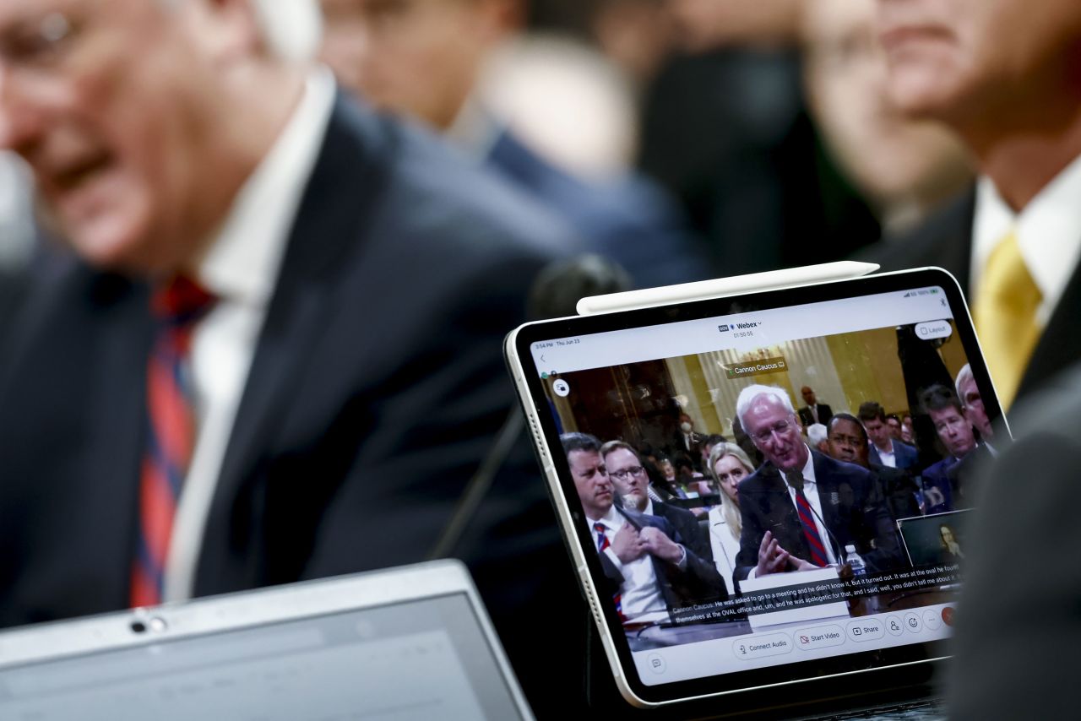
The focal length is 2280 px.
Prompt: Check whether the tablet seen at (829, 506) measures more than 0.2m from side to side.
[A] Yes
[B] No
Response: A

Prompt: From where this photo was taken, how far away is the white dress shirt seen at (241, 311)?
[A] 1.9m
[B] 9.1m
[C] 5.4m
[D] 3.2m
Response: A

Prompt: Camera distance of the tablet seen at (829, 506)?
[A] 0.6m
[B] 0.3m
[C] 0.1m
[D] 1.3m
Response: D

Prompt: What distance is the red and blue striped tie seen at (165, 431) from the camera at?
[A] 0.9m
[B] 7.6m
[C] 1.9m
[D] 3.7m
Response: C

